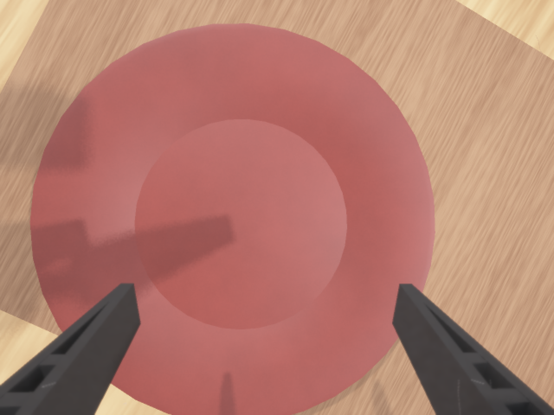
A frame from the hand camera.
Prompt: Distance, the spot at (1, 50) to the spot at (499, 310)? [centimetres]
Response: 30.4 cm

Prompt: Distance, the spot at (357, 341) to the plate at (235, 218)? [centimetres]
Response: 9.0 cm

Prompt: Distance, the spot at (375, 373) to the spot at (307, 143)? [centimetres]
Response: 13.5 cm

